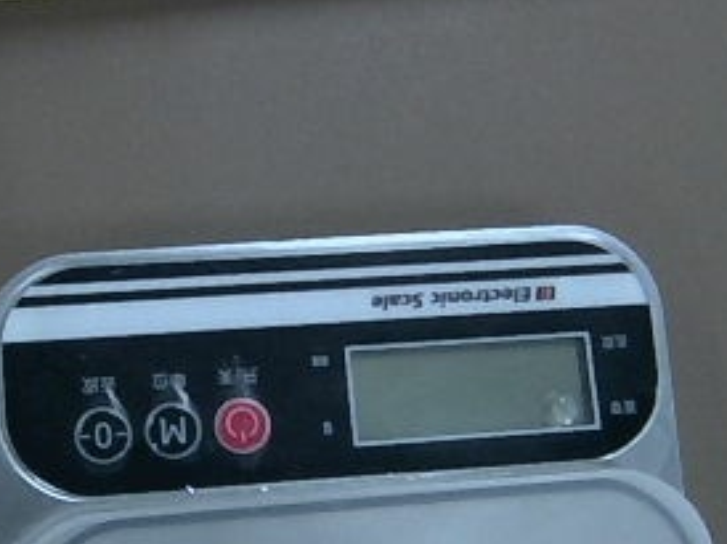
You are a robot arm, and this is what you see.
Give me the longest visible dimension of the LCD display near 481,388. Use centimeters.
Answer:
Looks like 5 centimeters.
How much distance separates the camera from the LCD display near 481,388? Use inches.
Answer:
The LCD display near 481,388 sits about 10 inches away.
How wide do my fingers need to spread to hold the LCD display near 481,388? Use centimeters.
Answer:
The LCD display near 481,388: about 2 centimeters.
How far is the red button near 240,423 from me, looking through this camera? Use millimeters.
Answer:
Approximately 255 millimeters.
